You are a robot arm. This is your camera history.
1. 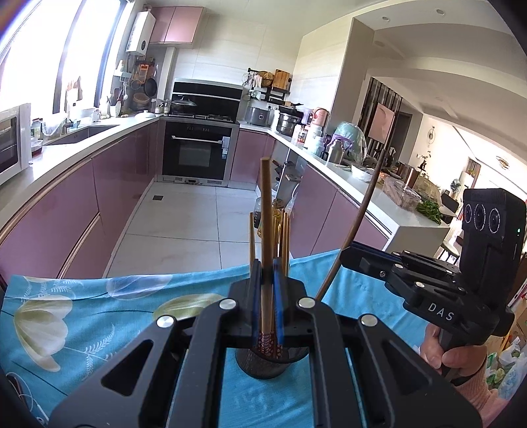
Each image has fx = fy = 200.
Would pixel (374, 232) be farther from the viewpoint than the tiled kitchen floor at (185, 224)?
no
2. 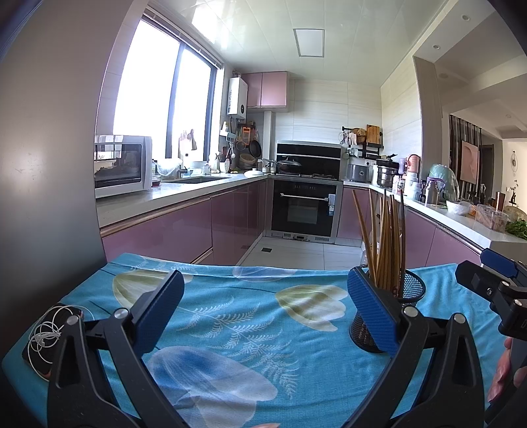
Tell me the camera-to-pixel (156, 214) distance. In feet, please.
2.3 feet, roughly.
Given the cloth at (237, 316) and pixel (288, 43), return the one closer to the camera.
That's the cloth at (237, 316).
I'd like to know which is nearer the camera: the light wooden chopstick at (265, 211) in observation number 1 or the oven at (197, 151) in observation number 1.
Closer: the light wooden chopstick
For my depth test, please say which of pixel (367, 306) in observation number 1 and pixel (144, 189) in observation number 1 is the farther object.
Pixel (144, 189) in observation number 1, by depth.
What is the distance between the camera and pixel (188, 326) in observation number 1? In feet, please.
It's roughly 0.2 feet from the lens.
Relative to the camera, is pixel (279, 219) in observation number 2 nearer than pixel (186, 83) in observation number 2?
no
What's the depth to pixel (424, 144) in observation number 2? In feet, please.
I'd say 4.3 feet.
